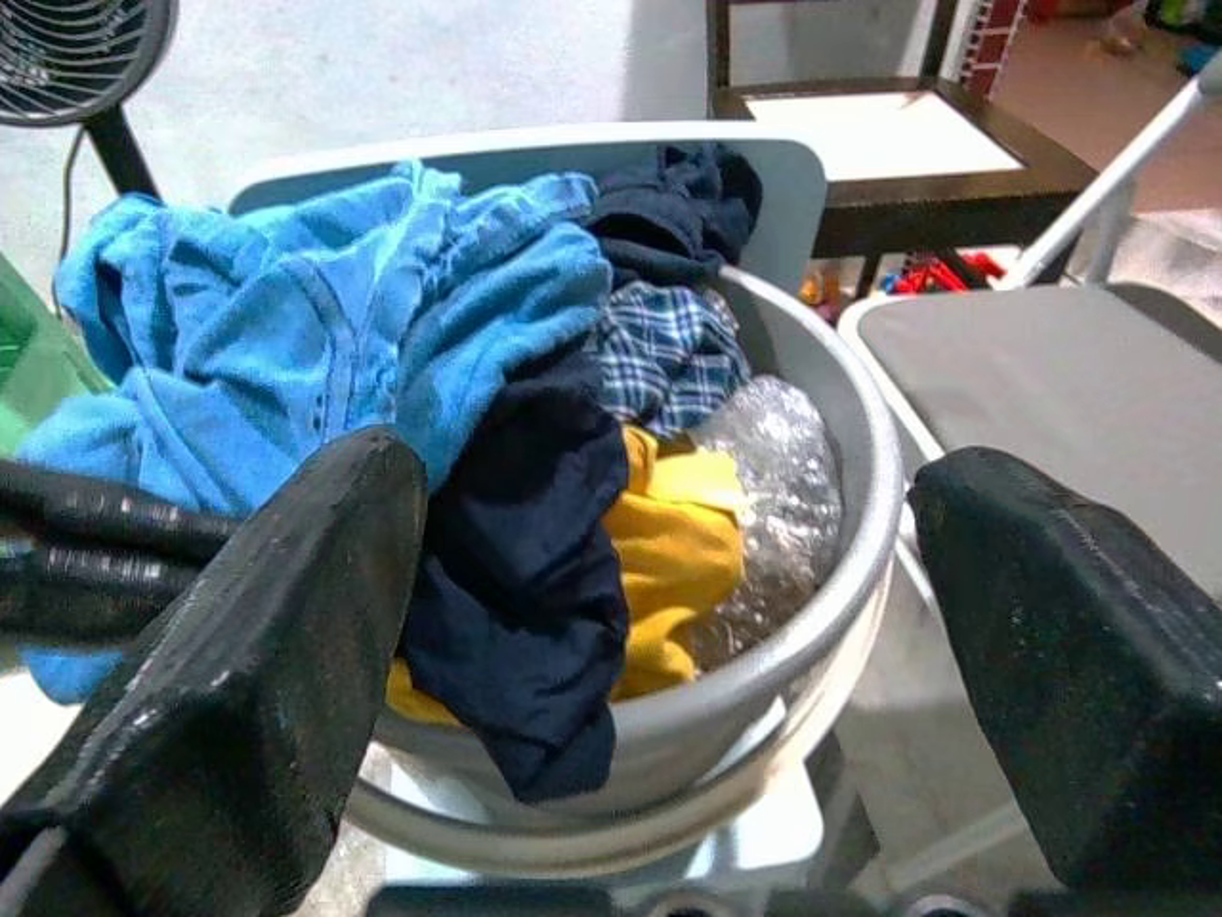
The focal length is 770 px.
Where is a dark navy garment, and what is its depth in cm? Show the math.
Pixel: (516, 631)
Edges: (499, 767), (546, 361)
Apparent size = sqrt((546 - 499)^2 + (767 - 361)^2) = 409 px
Actual size ≈ 13.6 cm
Distance from the camera = focal length * actual size / apparent size = 770 * 13.6 / 409 = 25.6 cm
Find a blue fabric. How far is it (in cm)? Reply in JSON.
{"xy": [270, 333], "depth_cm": 24.4}
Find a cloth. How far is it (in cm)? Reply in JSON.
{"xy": [663, 342], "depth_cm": 35.5}
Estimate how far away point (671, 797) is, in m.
0.347
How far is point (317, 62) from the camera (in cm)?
115.7
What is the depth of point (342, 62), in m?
1.161
